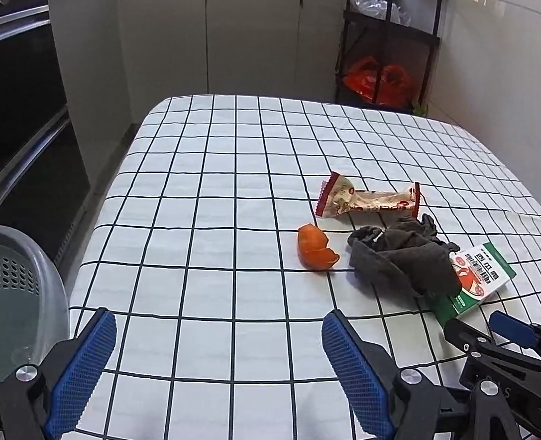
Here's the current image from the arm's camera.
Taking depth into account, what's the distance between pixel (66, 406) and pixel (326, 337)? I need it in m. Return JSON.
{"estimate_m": 0.096}
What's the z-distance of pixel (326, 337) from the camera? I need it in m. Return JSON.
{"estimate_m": 0.116}
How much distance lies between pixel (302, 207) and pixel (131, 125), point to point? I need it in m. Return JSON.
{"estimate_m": 1.153}
